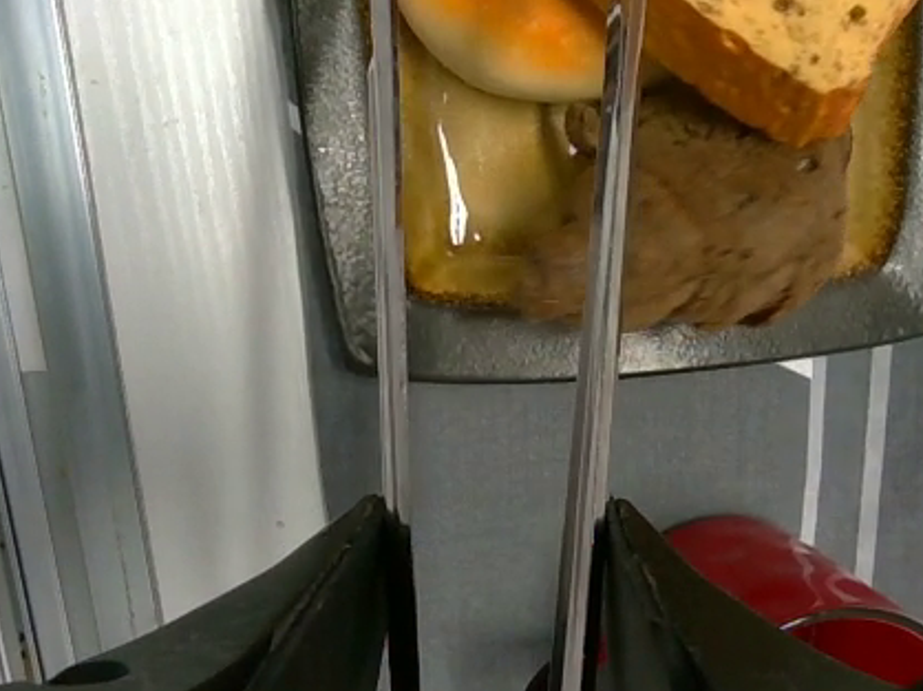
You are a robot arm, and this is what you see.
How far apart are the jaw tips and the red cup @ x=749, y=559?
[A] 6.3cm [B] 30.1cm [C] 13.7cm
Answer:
[C] 13.7cm
